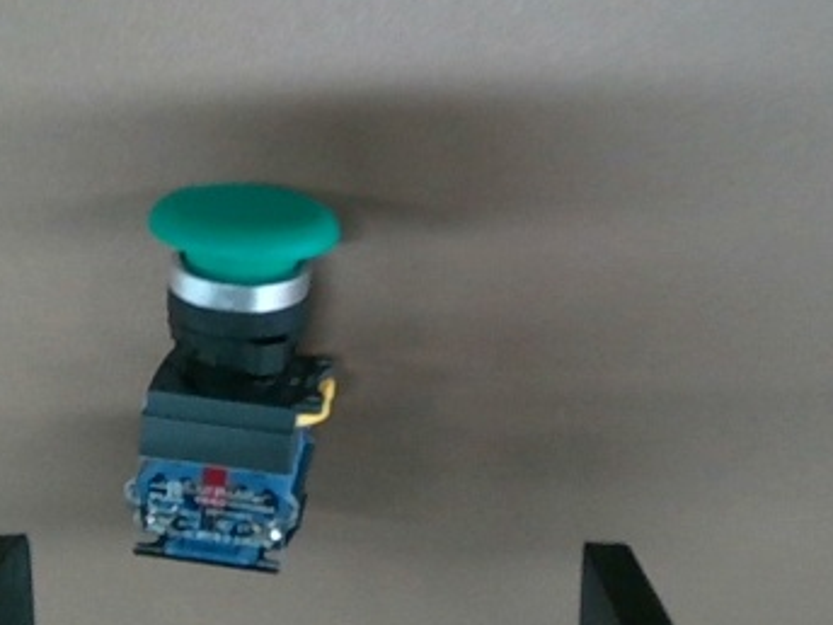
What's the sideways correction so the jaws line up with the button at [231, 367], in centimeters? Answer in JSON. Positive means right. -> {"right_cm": -1.9}
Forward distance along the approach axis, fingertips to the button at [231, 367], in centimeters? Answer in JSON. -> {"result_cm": 3.3}
